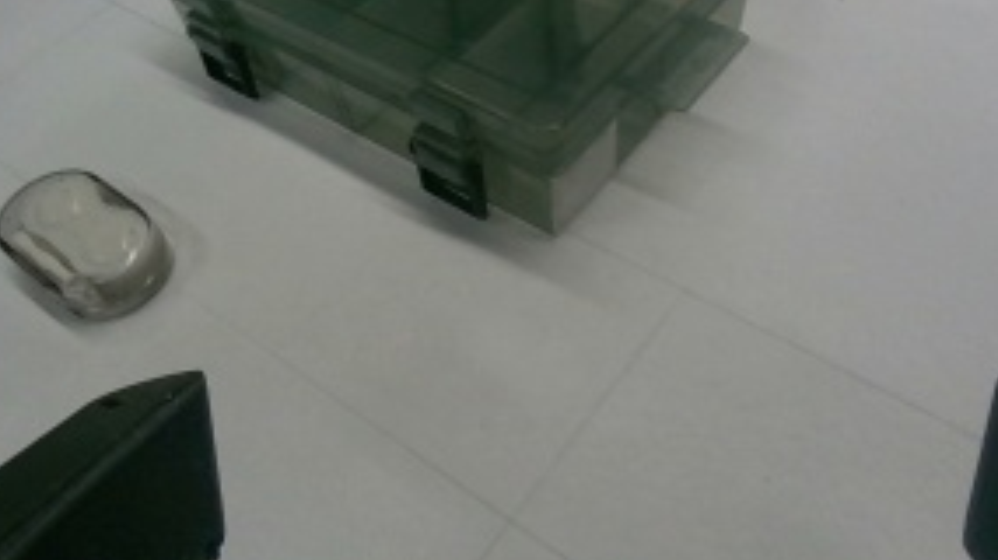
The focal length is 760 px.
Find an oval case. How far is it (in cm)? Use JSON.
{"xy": [85, 243], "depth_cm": 25.5}
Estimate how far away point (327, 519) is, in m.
0.217
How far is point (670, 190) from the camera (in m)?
0.265
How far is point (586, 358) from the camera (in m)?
0.235
